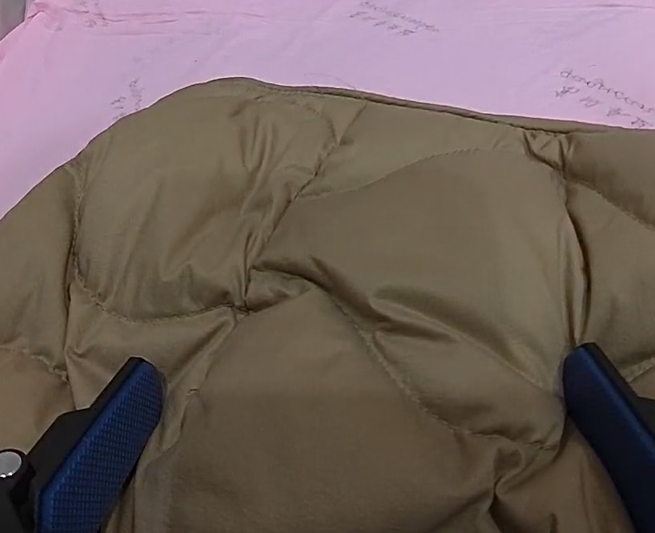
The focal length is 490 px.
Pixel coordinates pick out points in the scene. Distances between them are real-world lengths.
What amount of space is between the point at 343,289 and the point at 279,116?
0.223 ft

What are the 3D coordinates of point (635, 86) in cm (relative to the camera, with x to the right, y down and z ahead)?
(17.7, -10.0, 23.0)

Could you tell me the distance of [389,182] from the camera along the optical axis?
127 millimetres

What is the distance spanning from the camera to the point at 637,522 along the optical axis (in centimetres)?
6.7

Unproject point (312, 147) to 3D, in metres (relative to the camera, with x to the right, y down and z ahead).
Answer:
(-0.005, -0.035, 0.143)

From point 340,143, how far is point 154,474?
103mm

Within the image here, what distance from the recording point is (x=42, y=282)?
123mm

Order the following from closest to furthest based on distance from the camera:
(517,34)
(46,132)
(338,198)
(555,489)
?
(555,489) < (338,198) < (517,34) < (46,132)

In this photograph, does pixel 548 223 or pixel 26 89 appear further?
pixel 26 89

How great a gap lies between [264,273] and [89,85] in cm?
38.6

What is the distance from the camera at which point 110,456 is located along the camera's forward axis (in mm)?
87

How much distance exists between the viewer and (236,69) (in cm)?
34.5

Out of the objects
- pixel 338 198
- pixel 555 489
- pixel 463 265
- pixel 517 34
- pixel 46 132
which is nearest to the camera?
pixel 555 489

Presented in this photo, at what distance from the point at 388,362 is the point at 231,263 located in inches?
1.89

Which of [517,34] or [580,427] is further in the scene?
[517,34]

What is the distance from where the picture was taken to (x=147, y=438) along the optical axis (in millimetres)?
102

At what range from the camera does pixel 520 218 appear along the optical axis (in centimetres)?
11.5

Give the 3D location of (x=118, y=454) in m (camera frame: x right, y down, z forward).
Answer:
(-0.043, 0.039, 0.090)

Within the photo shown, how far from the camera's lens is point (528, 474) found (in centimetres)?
8.7

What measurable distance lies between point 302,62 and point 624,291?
0.955 feet

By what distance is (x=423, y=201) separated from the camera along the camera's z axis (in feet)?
0.394

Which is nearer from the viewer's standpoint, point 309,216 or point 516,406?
point 516,406

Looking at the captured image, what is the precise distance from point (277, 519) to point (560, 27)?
348 mm
